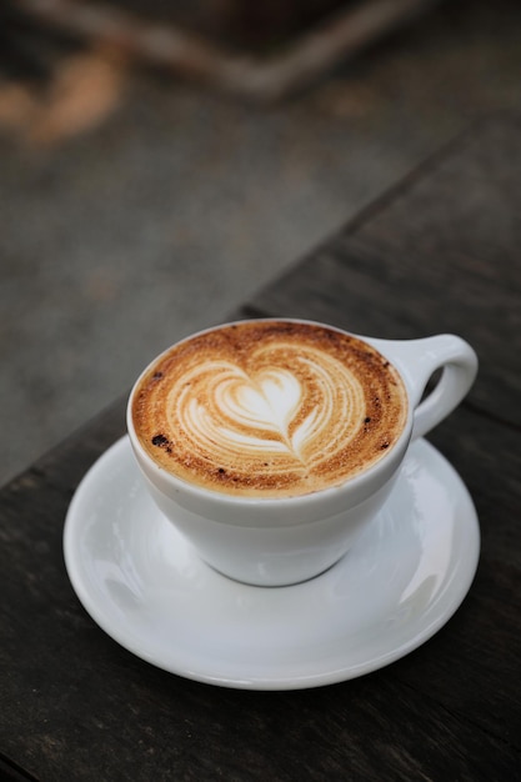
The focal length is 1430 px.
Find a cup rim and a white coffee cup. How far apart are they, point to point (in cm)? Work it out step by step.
Cup rim: at (291, 500), depth ≈ 47.3 cm
White coffee cup: at (317, 514), depth ≈ 48.1 cm
Difference in the image plane ≈ 1.0 cm
Depth difference = 48.1 - 47.3 = 0.8 cm
Distance = √(difference in the image plane² + depth difference²) = √(1.0² + 0.8²) = 1.3 cm
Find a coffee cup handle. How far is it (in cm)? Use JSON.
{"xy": [425, 367], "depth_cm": 52.8}
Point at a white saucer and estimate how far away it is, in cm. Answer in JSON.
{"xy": [281, 617], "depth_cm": 50.9}
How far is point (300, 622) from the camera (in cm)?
50.5
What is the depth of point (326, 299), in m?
0.684
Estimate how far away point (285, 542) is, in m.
0.489
